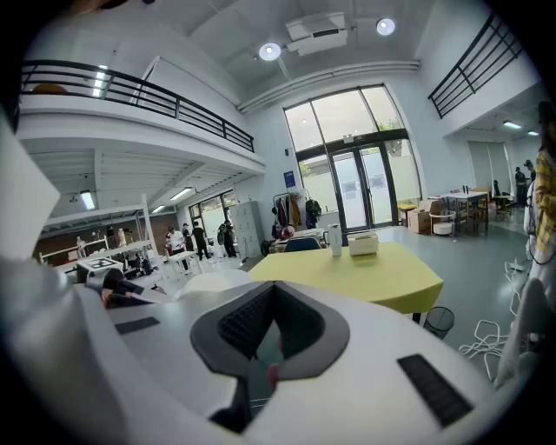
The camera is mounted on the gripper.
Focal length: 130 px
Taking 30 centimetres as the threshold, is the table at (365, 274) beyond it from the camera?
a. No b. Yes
b
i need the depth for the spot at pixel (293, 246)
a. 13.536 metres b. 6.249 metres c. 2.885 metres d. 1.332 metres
d
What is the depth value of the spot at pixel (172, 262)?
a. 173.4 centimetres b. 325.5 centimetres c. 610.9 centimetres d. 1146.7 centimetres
b
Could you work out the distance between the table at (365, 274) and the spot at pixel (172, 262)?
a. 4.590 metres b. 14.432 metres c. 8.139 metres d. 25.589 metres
a
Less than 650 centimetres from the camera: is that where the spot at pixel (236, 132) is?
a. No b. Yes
b
